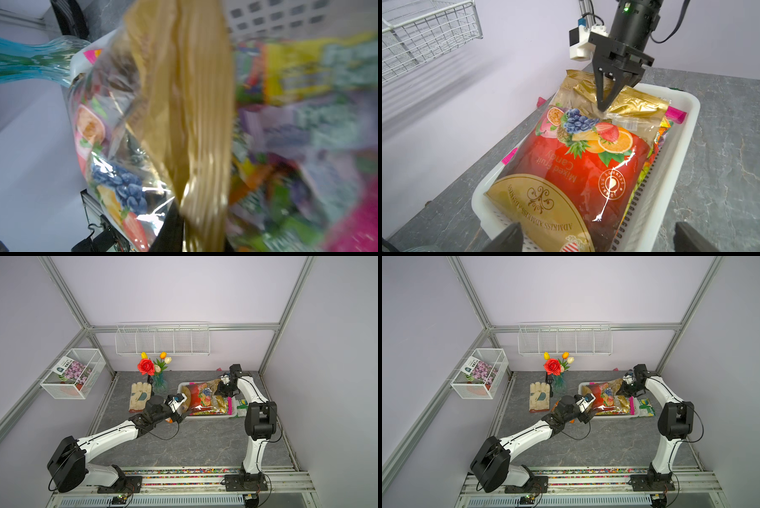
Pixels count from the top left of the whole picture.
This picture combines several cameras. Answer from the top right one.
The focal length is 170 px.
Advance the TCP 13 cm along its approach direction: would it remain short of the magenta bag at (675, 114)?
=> yes
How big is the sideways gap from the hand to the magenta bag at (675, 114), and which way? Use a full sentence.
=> Seen from the wrist camera, the magenta bag at (675, 114) is offset from the fingertips by 14.7 cm right.
